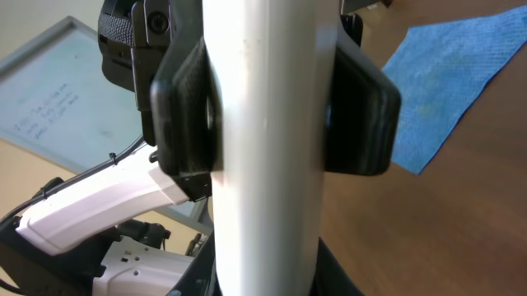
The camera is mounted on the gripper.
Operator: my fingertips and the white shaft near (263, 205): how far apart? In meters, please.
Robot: 0.042 meters
